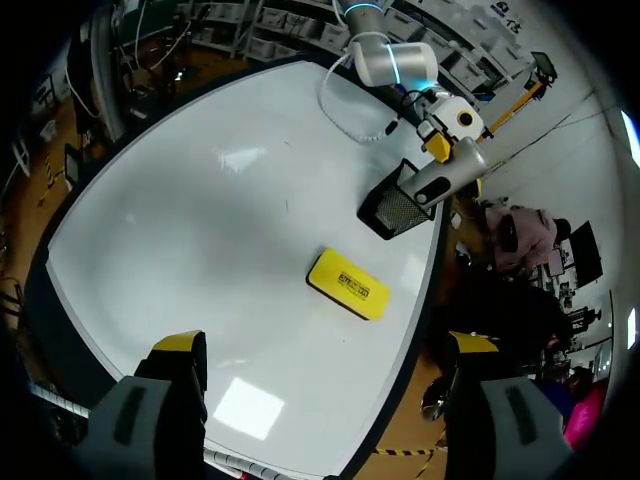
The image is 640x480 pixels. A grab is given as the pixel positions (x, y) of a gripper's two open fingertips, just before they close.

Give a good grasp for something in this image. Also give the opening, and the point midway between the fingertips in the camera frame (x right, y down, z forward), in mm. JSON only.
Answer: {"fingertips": [[335, 315], [356, 262]], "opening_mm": 82, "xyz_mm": [29, 57, 277]}

